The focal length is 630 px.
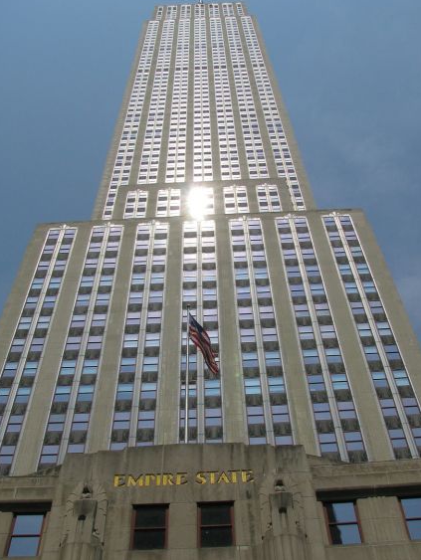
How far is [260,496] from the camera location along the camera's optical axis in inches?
1167

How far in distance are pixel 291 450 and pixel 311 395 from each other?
1504 inches

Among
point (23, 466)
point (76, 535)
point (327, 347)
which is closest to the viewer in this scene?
point (76, 535)

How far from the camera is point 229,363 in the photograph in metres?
73.0

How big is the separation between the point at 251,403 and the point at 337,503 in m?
38.1

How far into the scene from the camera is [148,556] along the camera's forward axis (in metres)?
28.1

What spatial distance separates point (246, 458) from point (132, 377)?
42.0 m

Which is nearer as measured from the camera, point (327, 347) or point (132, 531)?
point (132, 531)

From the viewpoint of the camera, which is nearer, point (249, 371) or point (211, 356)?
point (211, 356)

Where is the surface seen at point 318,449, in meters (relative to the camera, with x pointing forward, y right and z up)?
(62.48, 10.80, -16.87)

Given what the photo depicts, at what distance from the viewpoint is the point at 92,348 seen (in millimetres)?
75966

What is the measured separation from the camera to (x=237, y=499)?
2993 cm

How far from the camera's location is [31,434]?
6559 cm

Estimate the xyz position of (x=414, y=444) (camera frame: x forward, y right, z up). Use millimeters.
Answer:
(62587, 20343, -16403)

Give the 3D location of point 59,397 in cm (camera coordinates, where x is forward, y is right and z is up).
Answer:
(6983, -1678, -1306)

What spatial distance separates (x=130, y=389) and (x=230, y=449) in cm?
4017

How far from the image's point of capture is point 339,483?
3034cm

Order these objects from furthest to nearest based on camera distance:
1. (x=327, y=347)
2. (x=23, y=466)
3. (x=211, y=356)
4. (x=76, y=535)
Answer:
(x=327, y=347) → (x=23, y=466) → (x=211, y=356) → (x=76, y=535)

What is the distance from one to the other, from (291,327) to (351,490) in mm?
47630

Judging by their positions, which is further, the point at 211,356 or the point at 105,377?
the point at 105,377

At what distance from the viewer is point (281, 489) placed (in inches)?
1152

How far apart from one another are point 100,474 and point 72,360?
1768 inches

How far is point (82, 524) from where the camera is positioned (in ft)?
92.3
